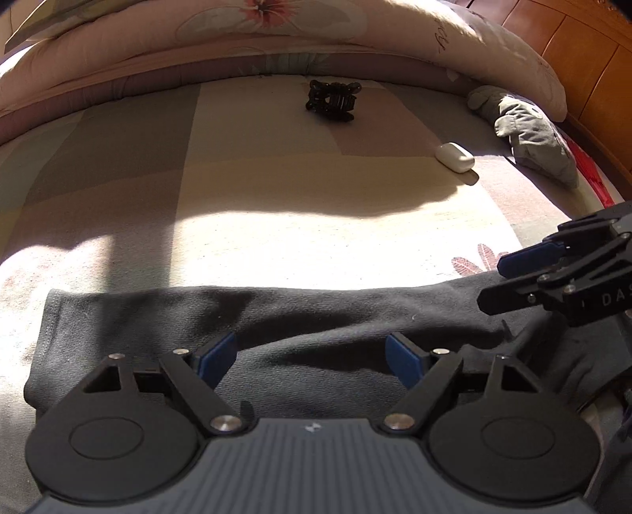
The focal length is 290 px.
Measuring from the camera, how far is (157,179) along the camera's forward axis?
26.4 centimetres

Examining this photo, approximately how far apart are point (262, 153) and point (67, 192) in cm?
24.1

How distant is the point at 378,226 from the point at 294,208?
7.6 centimetres

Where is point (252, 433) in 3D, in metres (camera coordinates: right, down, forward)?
(-0.013, 0.036, 0.055)

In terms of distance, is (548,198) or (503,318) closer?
(503,318)

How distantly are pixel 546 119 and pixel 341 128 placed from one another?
37.0 centimetres

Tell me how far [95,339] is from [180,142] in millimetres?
247

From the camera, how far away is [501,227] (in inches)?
11.01

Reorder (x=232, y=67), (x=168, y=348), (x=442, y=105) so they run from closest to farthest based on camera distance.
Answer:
(x=168, y=348), (x=232, y=67), (x=442, y=105)

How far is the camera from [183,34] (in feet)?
1.055

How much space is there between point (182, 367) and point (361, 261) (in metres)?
0.173

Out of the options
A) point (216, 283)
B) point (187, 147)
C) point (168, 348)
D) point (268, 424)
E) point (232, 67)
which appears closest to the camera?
point (268, 424)

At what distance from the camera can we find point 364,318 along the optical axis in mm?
198

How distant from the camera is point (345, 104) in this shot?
0.360 m

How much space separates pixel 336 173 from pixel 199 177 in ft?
0.459

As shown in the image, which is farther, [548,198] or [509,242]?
[548,198]

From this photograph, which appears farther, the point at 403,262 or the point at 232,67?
the point at 232,67

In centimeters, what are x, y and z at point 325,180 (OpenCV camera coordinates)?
(1.2, -8.6, 28.4)

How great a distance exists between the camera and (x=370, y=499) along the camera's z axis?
38 mm

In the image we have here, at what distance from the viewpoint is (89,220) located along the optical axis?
8.91 inches

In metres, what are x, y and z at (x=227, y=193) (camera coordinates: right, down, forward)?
(-0.080, -0.068, 0.259)

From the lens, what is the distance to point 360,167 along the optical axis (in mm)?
306

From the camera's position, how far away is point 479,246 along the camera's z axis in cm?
26.0
